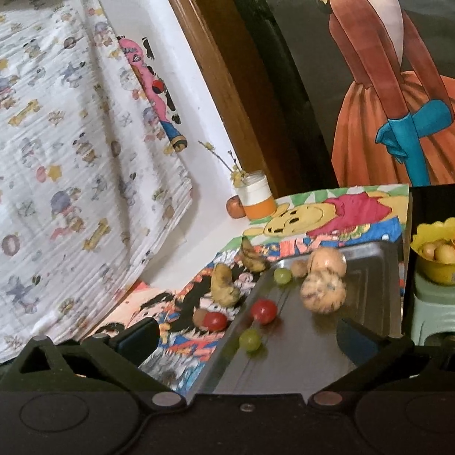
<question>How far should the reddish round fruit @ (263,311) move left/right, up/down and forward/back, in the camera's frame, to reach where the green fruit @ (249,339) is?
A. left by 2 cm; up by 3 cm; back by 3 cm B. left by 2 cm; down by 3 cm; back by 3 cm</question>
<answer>B.</answer>
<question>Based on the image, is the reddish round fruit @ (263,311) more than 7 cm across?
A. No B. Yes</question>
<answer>A.</answer>
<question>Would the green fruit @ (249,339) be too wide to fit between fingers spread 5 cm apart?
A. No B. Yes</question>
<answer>A.</answer>
